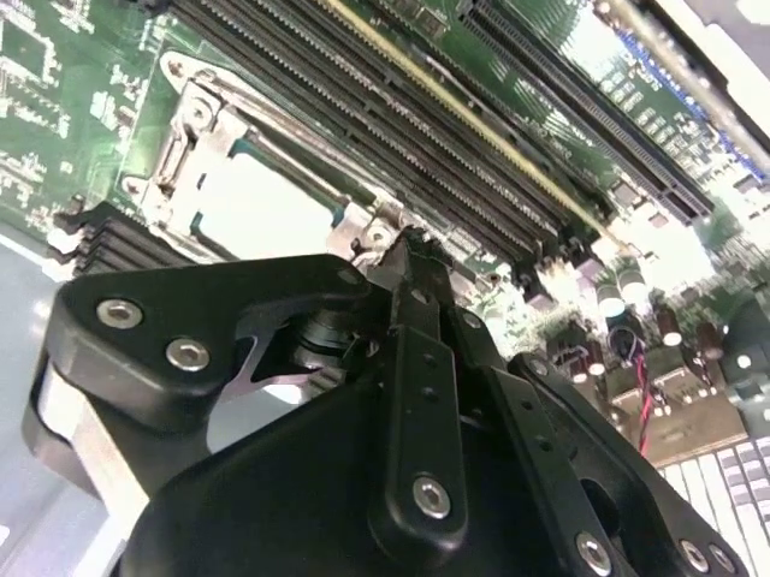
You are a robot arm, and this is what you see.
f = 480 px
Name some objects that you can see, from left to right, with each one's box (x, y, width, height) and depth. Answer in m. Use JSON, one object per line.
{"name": "green motherboard", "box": [0, 0, 768, 323], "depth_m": 0.160}
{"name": "red black wire", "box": [634, 353, 20, 103], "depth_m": 0.162}

